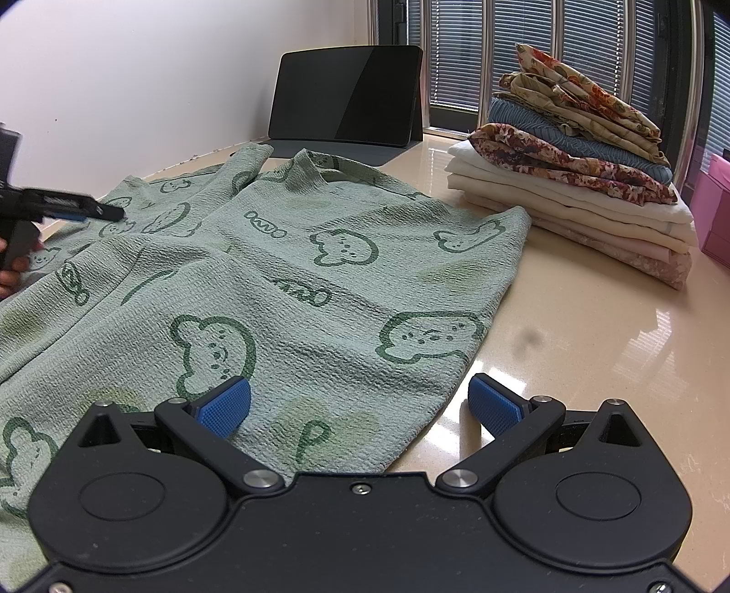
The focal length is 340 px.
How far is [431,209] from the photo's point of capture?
0.973 feet

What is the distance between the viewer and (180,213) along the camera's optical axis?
11.80 inches

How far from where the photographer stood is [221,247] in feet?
0.80

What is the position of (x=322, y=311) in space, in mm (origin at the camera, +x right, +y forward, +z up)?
(-21, 197, -9)

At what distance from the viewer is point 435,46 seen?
22.02 inches

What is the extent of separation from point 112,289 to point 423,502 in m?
0.25

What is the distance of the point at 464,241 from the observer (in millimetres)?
258

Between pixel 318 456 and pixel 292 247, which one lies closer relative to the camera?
pixel 318 456

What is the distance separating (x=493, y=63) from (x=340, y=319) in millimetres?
599

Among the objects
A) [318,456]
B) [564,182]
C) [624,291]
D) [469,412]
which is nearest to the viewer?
[318,456]

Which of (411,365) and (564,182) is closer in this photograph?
(411,365)

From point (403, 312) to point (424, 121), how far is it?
59.4 centimetres

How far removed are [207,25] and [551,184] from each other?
629 mm

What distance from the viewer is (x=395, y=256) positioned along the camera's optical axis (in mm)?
246

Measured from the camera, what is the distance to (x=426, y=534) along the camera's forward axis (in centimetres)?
4.3

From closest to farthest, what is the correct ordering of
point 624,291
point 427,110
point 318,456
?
point 318,456 < point 624,291 < point 427,110

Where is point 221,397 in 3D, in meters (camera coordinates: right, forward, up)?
(-0.047, 0.106, -0.034)

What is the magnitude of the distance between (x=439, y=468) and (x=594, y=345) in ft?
0.43

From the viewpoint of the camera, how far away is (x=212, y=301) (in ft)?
0.63

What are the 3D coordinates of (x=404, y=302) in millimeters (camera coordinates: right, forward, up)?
(27, 202, -4)

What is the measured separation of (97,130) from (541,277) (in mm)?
641

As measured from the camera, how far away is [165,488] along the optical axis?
0.154ft
